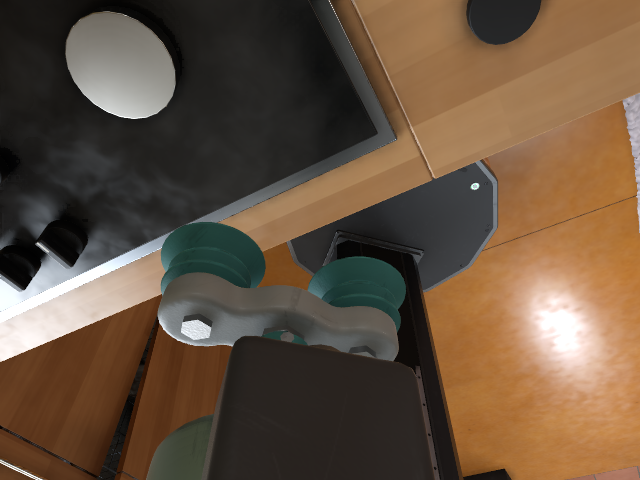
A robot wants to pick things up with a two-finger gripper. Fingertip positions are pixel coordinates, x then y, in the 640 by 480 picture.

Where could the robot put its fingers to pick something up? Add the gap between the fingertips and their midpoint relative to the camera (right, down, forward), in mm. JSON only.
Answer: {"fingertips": [[31, 207], [102, 261]], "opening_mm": 66, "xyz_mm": [-198, -3, 370]}

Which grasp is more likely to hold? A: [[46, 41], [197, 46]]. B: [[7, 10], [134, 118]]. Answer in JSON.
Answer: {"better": "A", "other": "slips"}

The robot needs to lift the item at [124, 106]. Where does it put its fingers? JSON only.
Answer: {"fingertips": [[62, 4], [182, 113]]}

